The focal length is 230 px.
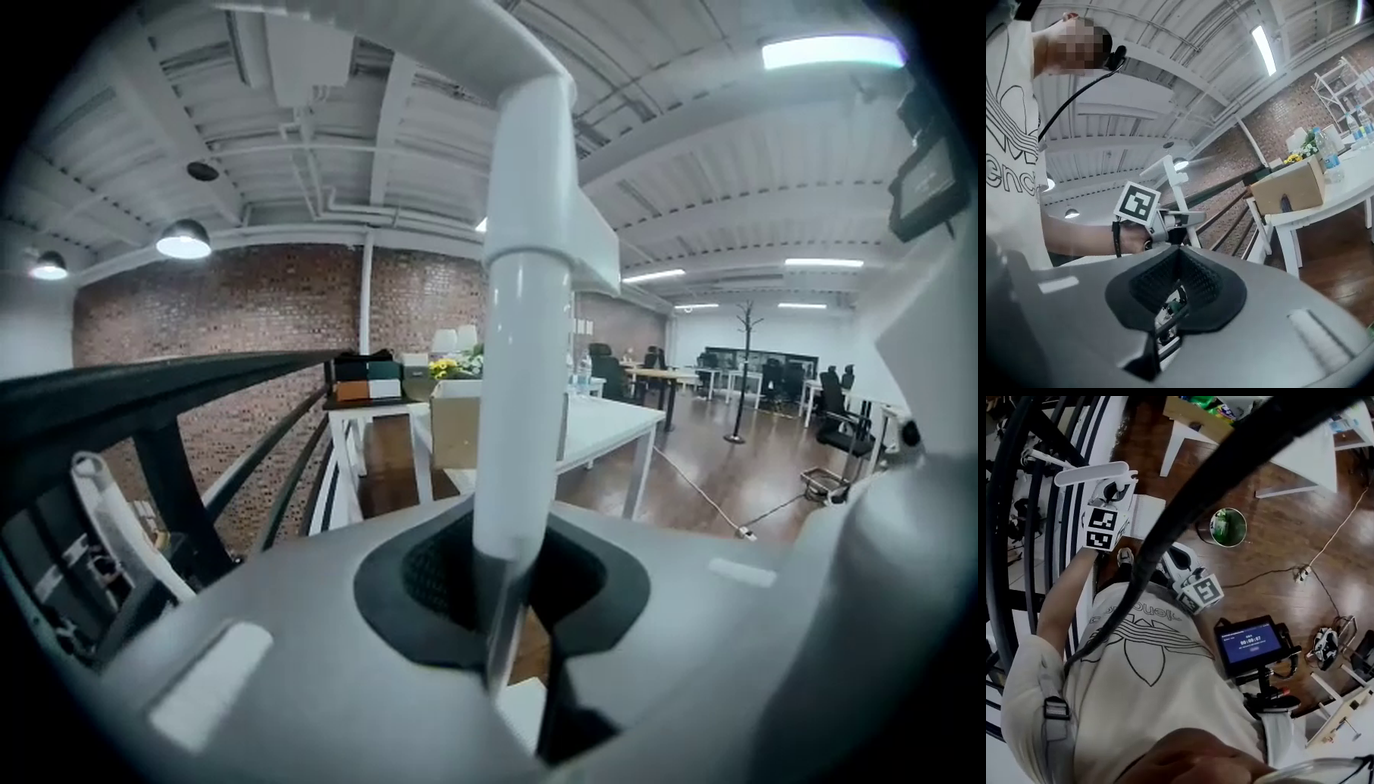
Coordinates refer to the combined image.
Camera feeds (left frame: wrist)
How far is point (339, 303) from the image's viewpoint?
237.7cm

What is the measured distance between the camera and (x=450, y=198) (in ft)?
7.54

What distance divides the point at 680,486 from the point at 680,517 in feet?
1.32

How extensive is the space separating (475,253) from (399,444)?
109.73 inches

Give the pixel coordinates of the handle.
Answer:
(520,383)

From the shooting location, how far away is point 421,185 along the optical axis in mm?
2022

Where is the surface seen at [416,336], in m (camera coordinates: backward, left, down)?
(-2.880, 0.965, -0.702)

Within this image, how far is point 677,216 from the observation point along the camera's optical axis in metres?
2.05

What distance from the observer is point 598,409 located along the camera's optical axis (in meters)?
0.77

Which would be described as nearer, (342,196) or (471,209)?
(342,196)

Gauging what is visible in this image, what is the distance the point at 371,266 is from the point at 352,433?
2130mm

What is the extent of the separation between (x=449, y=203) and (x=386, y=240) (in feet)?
3.08

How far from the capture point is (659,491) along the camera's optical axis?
1321 millimetres

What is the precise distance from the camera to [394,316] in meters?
2.71

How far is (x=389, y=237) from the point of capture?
2494 millimetres

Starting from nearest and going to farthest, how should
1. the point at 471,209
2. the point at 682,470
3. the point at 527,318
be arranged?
the point at 527,318 < the point at 682,470 < the point at 471,209

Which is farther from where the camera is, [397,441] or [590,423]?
[397,441]

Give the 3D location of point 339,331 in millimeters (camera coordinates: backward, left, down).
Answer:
(-2421, 1812, -698)
